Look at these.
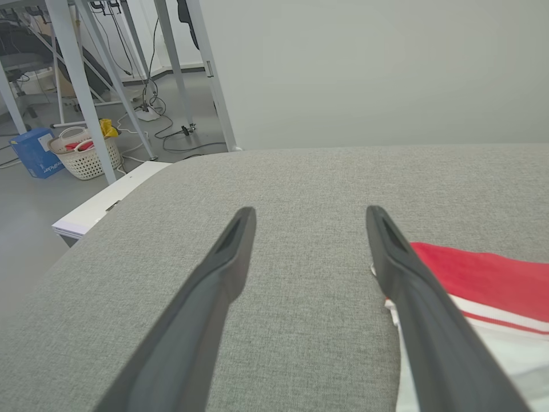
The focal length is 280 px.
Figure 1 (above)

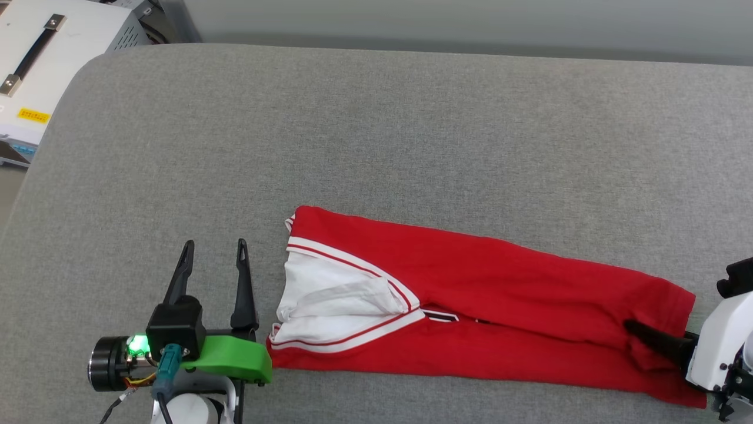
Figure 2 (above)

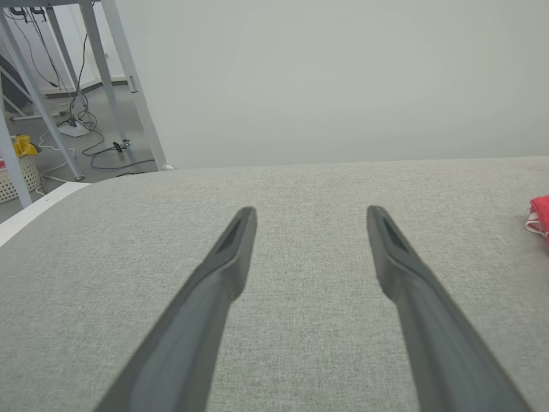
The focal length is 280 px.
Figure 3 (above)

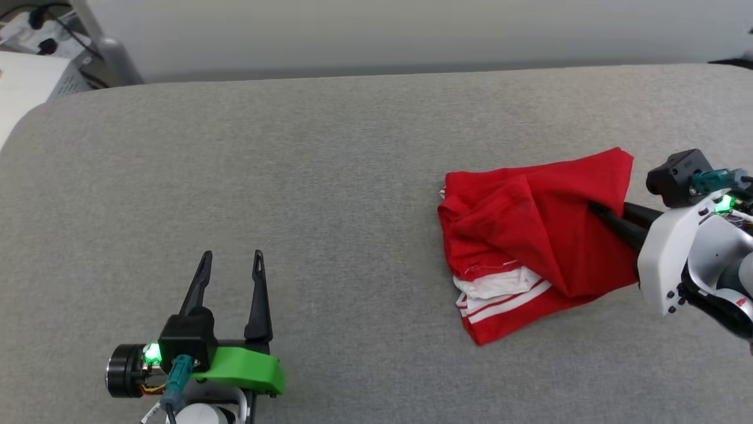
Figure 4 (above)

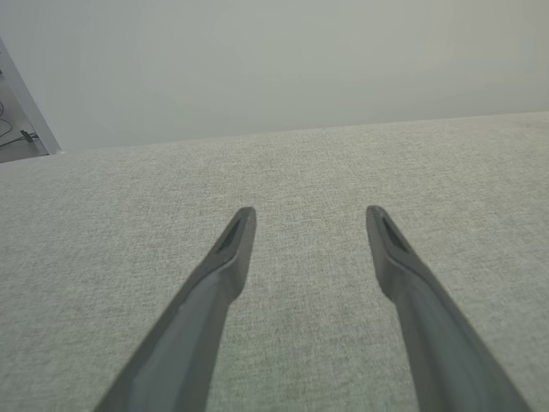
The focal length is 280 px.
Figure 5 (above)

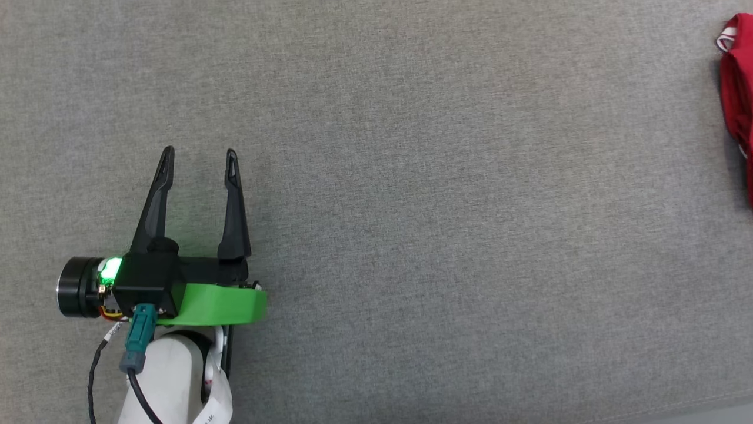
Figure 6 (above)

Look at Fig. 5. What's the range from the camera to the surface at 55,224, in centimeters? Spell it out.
nineteen centimetres

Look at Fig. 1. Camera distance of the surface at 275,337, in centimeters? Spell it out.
twenty centimetres

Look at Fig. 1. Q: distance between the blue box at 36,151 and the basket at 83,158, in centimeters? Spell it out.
thirty-six centimetres

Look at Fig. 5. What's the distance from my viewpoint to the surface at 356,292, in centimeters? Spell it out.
thirteen centimetres

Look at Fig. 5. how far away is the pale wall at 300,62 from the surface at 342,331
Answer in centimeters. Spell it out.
forty-five centimetres

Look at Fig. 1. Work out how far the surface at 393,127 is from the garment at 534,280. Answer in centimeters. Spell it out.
forty-eight centimetres

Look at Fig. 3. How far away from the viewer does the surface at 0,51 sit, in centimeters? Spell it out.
one hundred ninety-five centimetres

